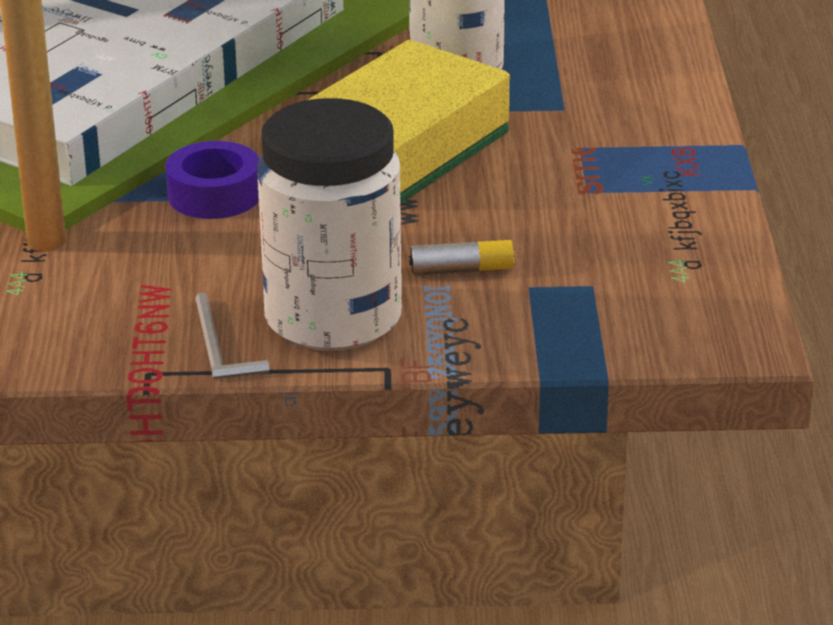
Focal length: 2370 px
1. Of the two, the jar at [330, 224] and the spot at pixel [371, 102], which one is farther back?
The spot at pixel [371, 102]
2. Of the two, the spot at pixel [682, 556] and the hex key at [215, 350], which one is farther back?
The spot at pixel [682, 556]
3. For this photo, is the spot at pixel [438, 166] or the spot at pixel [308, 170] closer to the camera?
The spot at pixel [308, 170]
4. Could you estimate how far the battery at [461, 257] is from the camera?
About 1162 millimetres
